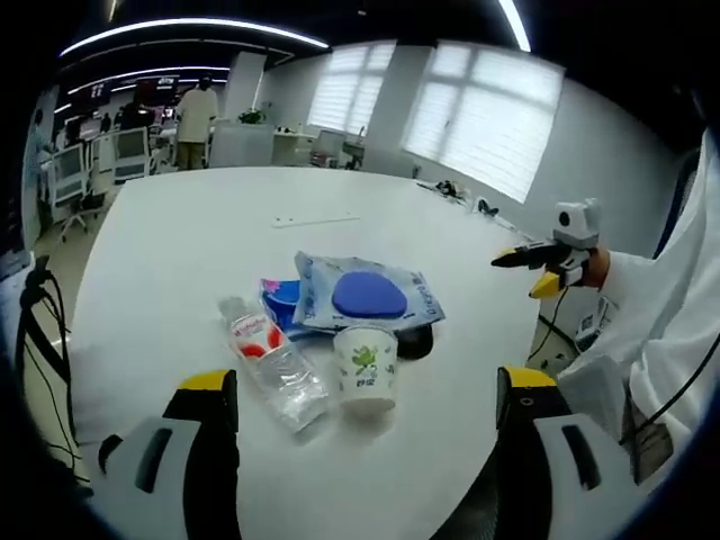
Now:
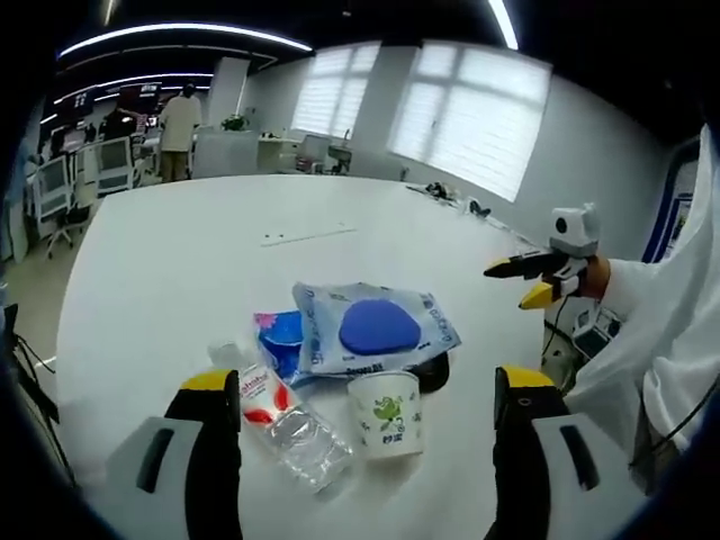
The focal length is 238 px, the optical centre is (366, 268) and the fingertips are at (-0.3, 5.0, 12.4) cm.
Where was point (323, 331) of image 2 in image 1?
[318, 292]
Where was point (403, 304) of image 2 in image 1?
[393, 279]
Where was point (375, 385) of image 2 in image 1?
[355, 336]
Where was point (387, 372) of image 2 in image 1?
[367, 327]
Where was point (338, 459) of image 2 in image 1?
[316, 397]
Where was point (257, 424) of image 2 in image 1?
[250, 358]
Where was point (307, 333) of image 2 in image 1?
[303, 292]
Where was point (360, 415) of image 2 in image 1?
[341, 363]
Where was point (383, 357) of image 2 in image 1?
[369, 320]
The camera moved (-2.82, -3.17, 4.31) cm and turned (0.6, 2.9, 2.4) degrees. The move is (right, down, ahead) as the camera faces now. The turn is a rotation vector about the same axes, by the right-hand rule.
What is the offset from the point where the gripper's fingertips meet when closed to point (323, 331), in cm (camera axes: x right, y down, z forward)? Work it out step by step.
Same point in image 1: (318, 292)
Lens distortion: small
With the camera's turn undone = (318, 292) rotated by (-0.6, -2.9, -2.4) degrees = (306, 297)
Shift in y = 297 - 331 = -34 px
Pixels from centre = 297 - 268 = 29 px
Depth = (focal length × move down - pixels from centre × move ahead) / shift = (238 × (-3.17) - 29 × 4.31) / (-34) = (-754.46 - 124.99) / (-34) = -879.45 / (-34) = 25.9 cm
Right of the camera ≈ -4.9 cm
Down from the camera ≈ 7.2 cm
Offset = (right, down, depth) - fingertips = (-4.9, 7.2, 25.9) - (-0.3, 5.0, 12.4) = (-4.6, 2.2, 13.5) cm
Would closing now pinch that exact spot? no
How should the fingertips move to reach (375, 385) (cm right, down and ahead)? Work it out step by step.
Same point in image 1: (355, 336)
Lens distortion: too large to triangulate
Depth ≈ 19.6 cm
Right of the camera ≈ 0.7 cm
Down from the camera ≈ 10.6 cm
Offset = (right, down, depth) - fingertips = (0.7, 10.6, 19.6) - (-0.3, 5.0, 12.4) = (1.0, 5.6, 7.2) cm
Would closing now pinch that exact spot? no
